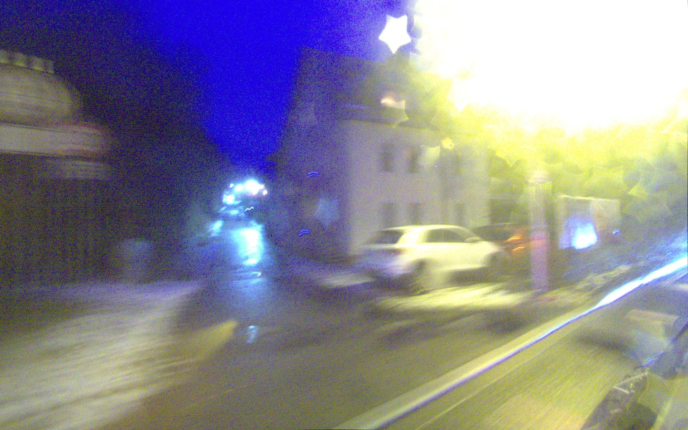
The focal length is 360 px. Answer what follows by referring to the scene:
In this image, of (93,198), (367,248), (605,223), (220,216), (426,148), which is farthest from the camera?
(220,216)

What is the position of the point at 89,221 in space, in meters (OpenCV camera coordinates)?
(-7.66, 0.32, 10.90)

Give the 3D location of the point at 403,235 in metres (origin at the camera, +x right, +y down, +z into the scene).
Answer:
(1.48, 0.56, 8.19)

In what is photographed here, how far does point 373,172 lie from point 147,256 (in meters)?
10.9

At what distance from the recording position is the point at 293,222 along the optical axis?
24.6 meters

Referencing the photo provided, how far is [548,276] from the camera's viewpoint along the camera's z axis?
7207 millimetres

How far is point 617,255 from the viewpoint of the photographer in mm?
10194

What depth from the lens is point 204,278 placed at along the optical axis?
14136 millimetres

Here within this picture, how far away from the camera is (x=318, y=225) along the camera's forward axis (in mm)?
20269

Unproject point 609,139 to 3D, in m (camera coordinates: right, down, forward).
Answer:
(11.39, -2.91, 15.02)

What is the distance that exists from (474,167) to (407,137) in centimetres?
497

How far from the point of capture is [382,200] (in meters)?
17.4

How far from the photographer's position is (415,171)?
1855cm

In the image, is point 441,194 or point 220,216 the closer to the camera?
point 441,194

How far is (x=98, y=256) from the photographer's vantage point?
11969 mm

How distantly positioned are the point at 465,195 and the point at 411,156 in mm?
4070

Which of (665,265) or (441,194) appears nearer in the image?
(665,265)

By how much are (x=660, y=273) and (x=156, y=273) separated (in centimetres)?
1677

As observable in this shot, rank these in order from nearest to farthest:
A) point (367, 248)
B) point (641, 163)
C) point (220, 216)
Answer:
1. point (367, 248)
2. point (641, 163)
3. point (220, 216)

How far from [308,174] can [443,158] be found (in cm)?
801

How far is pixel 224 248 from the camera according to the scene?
25.4 meters

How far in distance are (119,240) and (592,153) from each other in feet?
57.8

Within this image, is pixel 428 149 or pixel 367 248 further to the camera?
pixel 428 149
